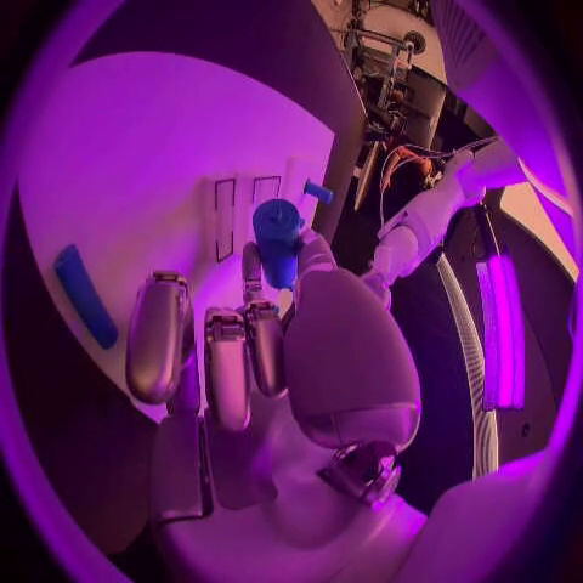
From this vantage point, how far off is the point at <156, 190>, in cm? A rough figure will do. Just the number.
7
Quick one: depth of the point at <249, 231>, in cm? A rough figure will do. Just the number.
15
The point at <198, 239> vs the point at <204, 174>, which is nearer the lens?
point at <204, 174>
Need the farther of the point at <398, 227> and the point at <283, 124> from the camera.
point at <398, 227>
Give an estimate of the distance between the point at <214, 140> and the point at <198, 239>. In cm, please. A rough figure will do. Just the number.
6
